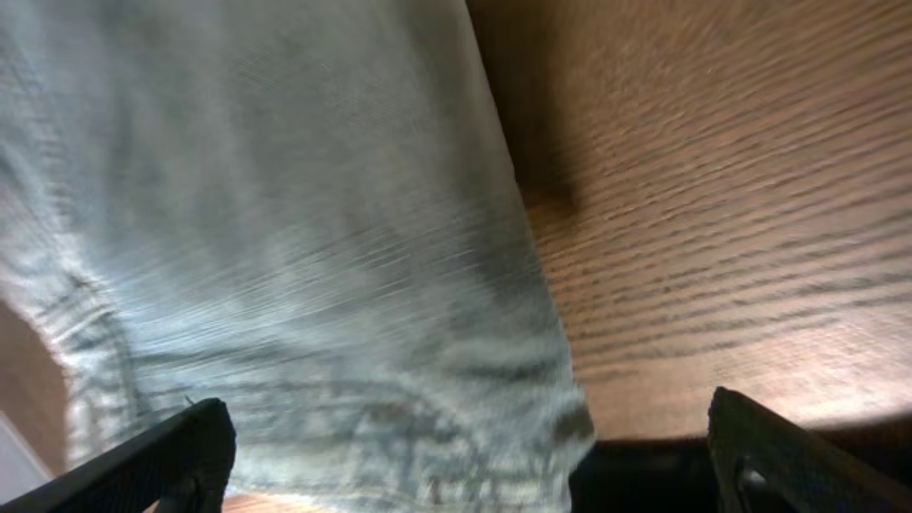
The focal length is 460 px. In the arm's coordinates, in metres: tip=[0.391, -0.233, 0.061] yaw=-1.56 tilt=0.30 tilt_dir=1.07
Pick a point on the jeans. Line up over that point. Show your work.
Jeans: at (287, 242)
Where the gripper would land: (504, 303)
Offset right in the picture ~ -0.084 m
Offset up in the picture ~ 0.016 m
Picture right, in the arm's axes = (cos(yaw), sin(yaw)) = (cos(-1.56), sin(-1.56)) = (0.011, -1.000)
Picture up, in the arm's axes = (-sin(yaw), cos(yaw)) = (1.000, 0.011)
Move = offset right * picture right + offset up * picture up = -0.084 * (0.011, -1.000) + 0.016 * (1.000, 0.011) = (0.015, 0.084) m
New position = tip + move = (0.391, -0.233) + (0.015, 0.084) = (0.406, -0.149) m
Distance to move = sqrt(0.015**2 + 0.084**2) = 0.085 m
Already lined up (within 0.02 m)? 0.085 >= 0.02, so no
